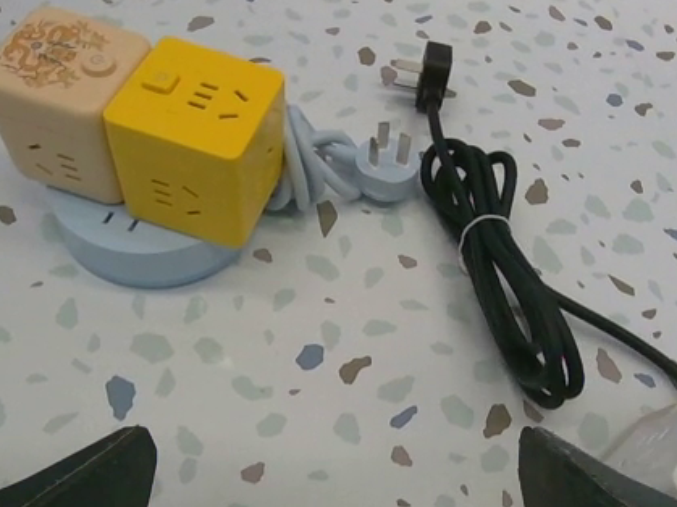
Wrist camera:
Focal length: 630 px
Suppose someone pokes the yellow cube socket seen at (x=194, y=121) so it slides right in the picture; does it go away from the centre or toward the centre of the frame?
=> Toward the centre
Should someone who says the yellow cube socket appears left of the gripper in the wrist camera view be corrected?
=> No
